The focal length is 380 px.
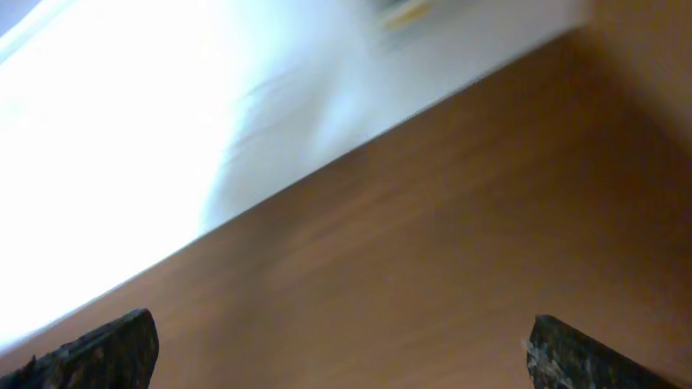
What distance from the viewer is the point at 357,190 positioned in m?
0.568

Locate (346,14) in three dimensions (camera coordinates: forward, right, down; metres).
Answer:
(0.405, 0.000, -0.191)

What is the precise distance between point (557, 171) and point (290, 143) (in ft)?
1.139

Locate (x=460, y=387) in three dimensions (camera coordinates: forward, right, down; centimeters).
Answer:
(41.3, 12.4, 20.9)

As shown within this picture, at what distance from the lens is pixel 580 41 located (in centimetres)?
50.5

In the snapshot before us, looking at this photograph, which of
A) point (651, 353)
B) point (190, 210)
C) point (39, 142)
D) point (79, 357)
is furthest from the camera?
point (190, 210)

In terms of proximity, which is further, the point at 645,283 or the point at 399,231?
the point at 399,231

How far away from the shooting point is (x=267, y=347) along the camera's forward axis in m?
0.534

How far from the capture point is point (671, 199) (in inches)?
15.57

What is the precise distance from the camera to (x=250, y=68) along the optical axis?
0.426 m

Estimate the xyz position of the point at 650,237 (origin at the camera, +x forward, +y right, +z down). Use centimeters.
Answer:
(39.1, 31.4, 4.4)

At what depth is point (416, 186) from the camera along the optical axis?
20.80 inches

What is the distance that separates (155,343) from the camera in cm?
9.6

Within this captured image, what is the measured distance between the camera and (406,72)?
49.9 cm

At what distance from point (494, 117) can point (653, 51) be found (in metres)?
0.178

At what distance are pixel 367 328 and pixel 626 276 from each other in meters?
0.289

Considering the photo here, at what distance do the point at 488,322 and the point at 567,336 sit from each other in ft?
1.248

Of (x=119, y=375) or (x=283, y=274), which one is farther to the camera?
(x=283, y=274)

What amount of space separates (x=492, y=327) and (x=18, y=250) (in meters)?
0.672

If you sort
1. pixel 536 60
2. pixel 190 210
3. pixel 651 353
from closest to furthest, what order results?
pixel 651 353, pixel 536 60, pixel 190 210

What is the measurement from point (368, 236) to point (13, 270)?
1.860ft

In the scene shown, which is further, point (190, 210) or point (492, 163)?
point (190, 210)

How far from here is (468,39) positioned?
484mm
